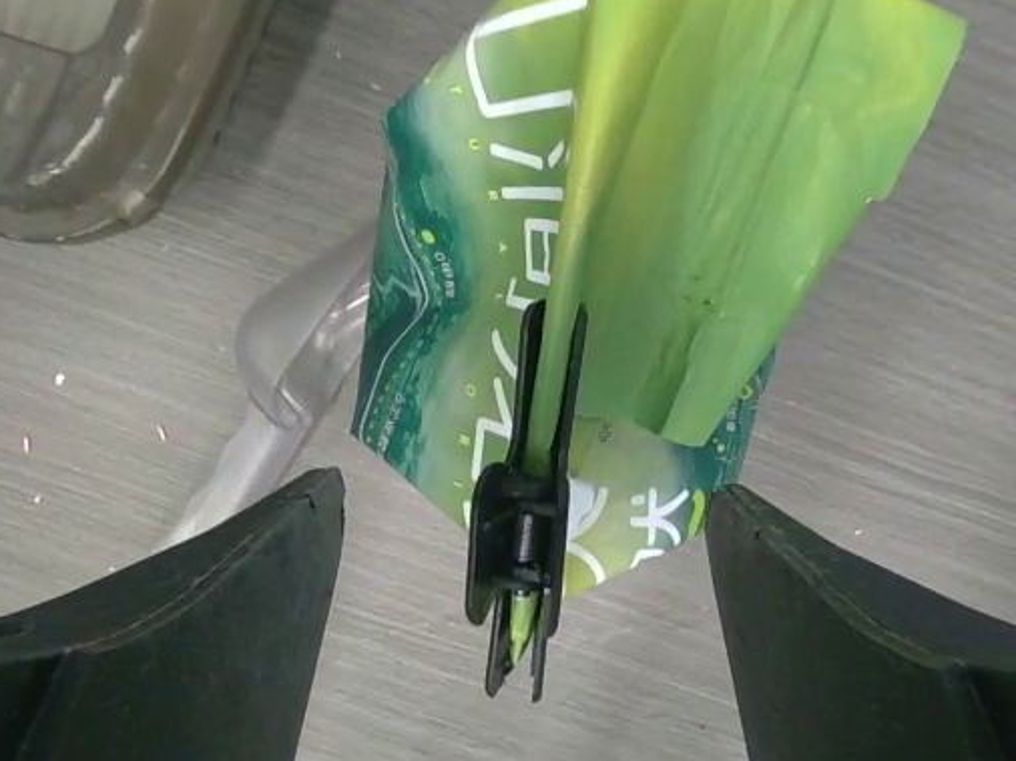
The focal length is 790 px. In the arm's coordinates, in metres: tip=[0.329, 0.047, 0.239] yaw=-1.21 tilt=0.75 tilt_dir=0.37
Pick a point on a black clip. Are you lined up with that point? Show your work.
Black clip: pixel (519, 506)
Spot straight below the gripper: (526, 457)
Error right in the picture ≈ -0.002 m
Error up in the picture ≈ -0.010 m
Picture right, in the arm's axes = (cos(yaw), sin(yaw)) = (cos(-1.21), sin(-1.21)) = (0.353, -0.936)
Picture up, in the arm's axes = (-sin(yaw), cos(yaw)) = (0.936, 0.353)
Move = error right * picture right + error up * picture up = -0.002 * (0.353, -0.936) + (-0.010) * (0.936, 0.353) = (-0.010, -0.002) m
New position = tip + move = (0.329, 0.047) + (-0.010, -0.002) = (0.319, 0.045) m
Length of the move = sqrt((-0.010)^2 + (-0.002)^2) = 0.010 m
Lined up (within 0.02 m)? 0.010 < 0.02, so yes
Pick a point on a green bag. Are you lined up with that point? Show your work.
Green bag: pixel (651, 145)
Spot straight below the gripper: (526, 457)
Error right in the picture ≈ 0.029 m
Error up in the picture ≈ 0.070 m
Picture right, in the arm's axes = (cos(yaw), sin(yaw)) = (cos(-1.21), sin(-1.21)) = (0.353, -0.936)
Picture up, in the arm's axes = (-sin(yaw), cos(yaw)) = (0.936, 0.353)
Move = error right * picture right + error up * picture up = 0.029 * (0.353, -0.936) + 0.070 * (0.936, 0.353) = (0.076, -0.002) m
New position = tip + move = (0.329, 0.047) + (0.076, -0.002) = (0.405, 0.045) m
Length of the move = sqrt(0.076^2 + (-0.002)^2) = 0.076 m
Lined up (within 0.02 m)? 0.076 >= 0.02, so no
